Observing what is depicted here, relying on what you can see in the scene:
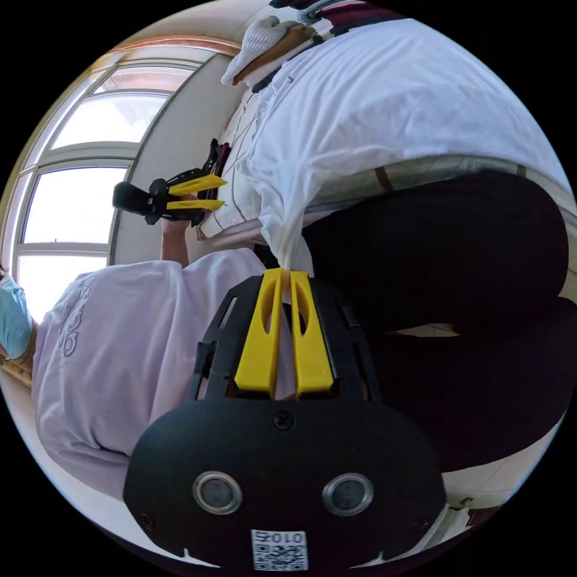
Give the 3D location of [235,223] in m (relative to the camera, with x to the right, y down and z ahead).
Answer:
(-0.162, -0.199, 0.484)

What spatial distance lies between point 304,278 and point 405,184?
0.181 m

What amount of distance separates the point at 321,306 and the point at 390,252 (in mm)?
111

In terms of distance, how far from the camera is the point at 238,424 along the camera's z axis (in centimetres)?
4.1

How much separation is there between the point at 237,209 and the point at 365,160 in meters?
0.359

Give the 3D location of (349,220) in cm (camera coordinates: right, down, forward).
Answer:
(7.0, -7.9, 17.9)

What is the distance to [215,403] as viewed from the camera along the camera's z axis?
0.046 meters

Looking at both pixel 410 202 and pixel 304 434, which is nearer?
pixel 304 434

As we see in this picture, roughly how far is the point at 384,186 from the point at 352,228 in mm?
78

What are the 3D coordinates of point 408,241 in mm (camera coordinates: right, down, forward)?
(111, -45, 132)

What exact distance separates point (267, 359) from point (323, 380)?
24 mm

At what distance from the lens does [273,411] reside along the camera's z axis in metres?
0.046

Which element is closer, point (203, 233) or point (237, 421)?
point (237, 421)

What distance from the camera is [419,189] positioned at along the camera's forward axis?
117 millimetres

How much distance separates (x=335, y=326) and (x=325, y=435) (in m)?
0.050

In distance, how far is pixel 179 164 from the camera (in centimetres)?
75.2

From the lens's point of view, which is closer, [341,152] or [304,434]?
[304,434]

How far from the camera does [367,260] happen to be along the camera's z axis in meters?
0.169

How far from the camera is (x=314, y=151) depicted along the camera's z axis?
16.3 centimetres

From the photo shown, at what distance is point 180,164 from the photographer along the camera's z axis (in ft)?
2.478

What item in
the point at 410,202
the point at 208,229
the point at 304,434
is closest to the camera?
the point at 304,434

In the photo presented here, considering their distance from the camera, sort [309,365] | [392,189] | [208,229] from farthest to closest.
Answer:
[208,229] → [392,189] → [309,365]

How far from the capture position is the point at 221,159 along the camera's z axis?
19.27 inches
